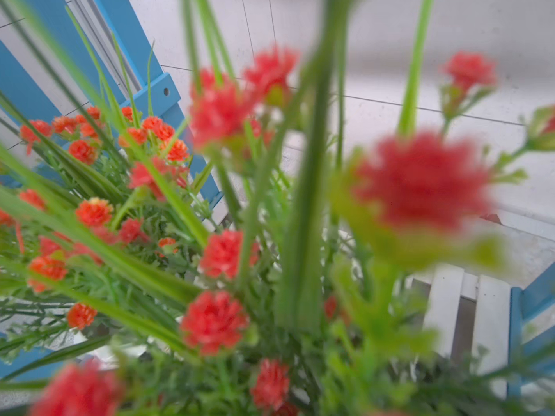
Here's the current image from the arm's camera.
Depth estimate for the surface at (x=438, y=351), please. 0.189m
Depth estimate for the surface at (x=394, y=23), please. 0.222m
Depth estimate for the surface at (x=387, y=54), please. 0.238m
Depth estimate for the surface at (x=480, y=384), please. 0.071m
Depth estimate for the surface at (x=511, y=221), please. 0.247m
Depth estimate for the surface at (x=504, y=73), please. 0.204m
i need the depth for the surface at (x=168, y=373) 0.086m
